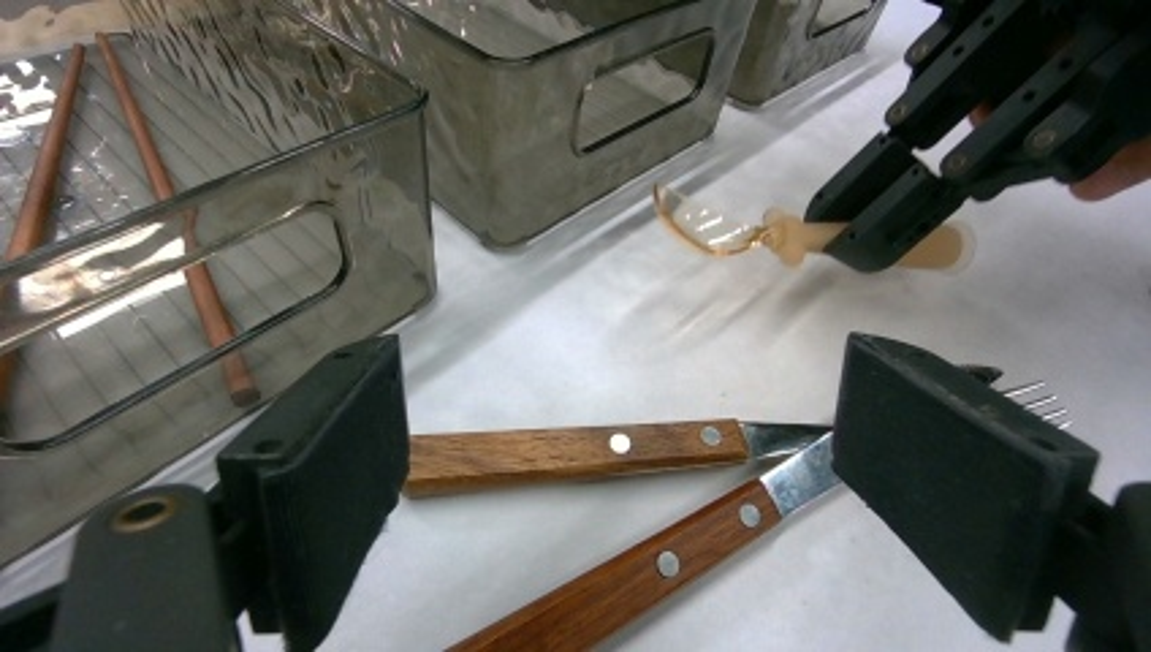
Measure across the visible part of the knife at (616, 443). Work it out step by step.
Actual span ≈ 1.3 cm
Endpoints: (615, 426), (618, 472)
Span in the image = √((618 - 615)² + (472 - 426)²) = 46 px
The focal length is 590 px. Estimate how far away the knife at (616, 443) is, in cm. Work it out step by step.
Depth = focal length × actual span / span in the image = 590 × 1.3 / 46 = 16.7 cm
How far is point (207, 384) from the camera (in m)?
0.152
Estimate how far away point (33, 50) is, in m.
0.286
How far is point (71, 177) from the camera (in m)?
0.229
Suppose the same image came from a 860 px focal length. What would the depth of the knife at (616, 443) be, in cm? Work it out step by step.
Depth = focal length × actual span / span in the image = 860 × 1.3 / 46 = 24.3 cm
